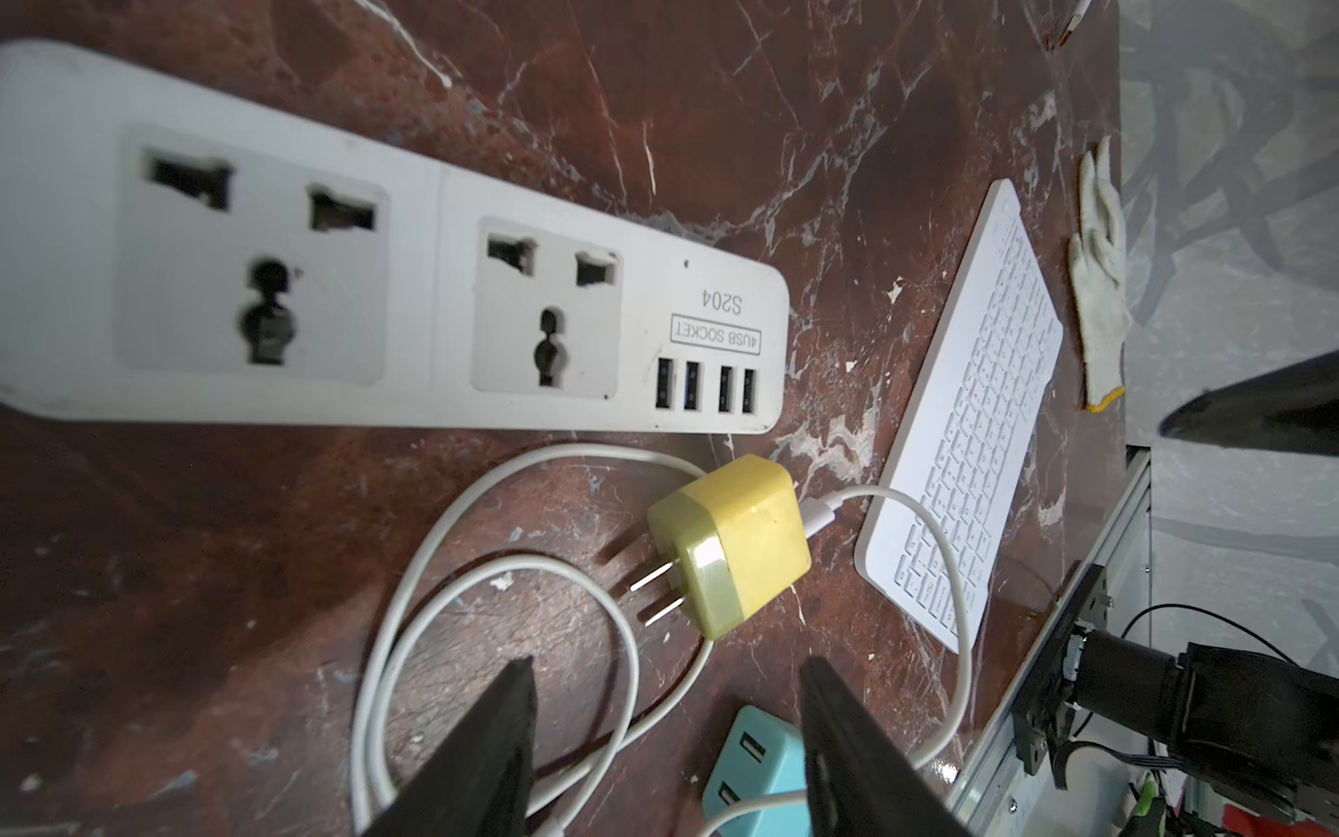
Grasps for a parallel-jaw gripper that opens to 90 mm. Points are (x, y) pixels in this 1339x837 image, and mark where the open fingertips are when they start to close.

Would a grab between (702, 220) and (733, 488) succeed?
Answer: No

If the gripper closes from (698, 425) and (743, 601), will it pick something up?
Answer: Yes

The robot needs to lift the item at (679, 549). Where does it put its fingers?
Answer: [[612, 550], [769, 455]]

